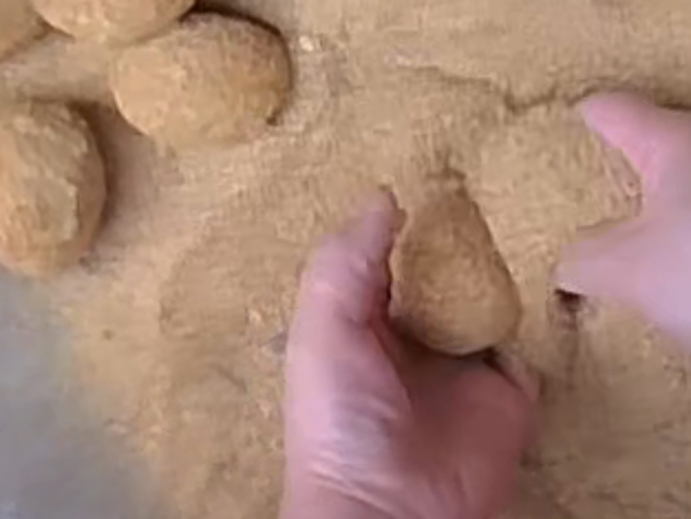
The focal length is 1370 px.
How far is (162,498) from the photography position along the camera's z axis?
1.708ft

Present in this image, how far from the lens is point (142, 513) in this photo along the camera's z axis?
0.521 meters

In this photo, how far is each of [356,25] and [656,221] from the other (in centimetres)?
13.6

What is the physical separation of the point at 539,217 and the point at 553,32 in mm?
84

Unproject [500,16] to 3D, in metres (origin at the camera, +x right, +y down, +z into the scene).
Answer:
(0.055, -0.086, 0.483)

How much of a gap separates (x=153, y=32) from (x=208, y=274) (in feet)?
0.314

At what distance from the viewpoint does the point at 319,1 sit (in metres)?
0.487

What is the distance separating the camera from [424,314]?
18.00 inches

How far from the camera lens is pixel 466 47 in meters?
0.491

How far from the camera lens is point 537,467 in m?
0.519

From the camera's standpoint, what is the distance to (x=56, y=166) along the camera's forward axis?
48.9cm

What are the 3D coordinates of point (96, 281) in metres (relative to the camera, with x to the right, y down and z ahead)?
(-0.093, 0.008, 0.526)

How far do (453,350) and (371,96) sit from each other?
10.0 cm

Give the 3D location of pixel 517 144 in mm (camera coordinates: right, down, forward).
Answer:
(57, -38, 453)

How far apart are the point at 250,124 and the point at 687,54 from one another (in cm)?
15.6

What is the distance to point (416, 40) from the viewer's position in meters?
0.491

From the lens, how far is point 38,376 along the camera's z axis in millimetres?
523

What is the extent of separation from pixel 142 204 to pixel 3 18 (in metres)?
0.082
